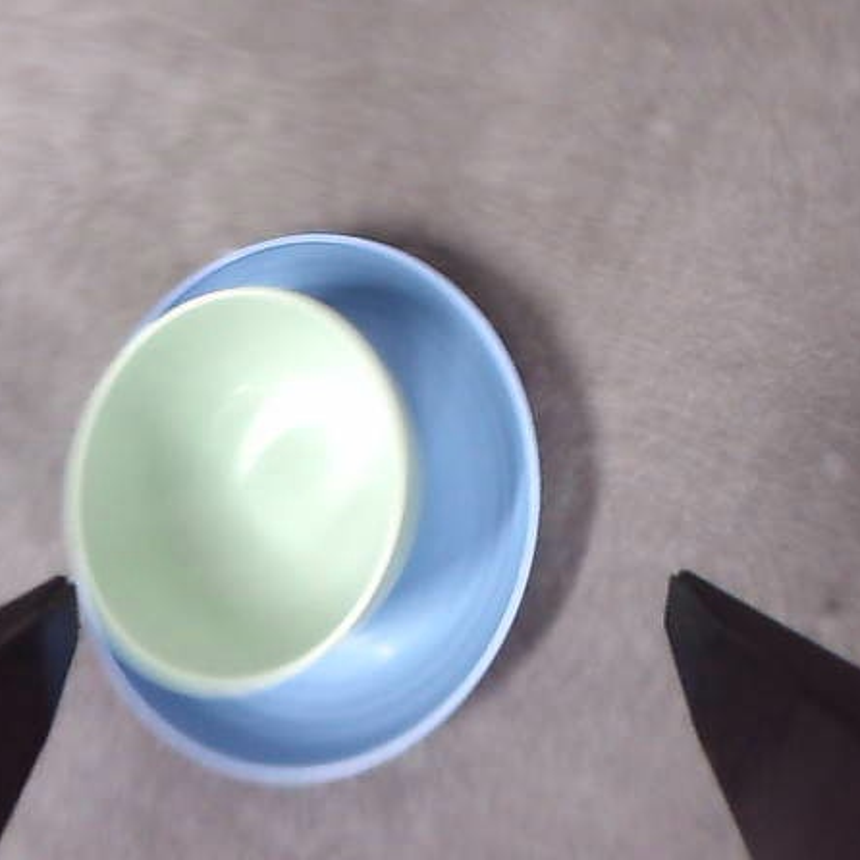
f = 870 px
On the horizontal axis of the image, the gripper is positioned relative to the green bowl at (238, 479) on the right.
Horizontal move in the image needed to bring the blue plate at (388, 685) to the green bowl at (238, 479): left.
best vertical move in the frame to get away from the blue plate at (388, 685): up
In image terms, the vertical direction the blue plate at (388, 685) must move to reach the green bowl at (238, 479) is up.
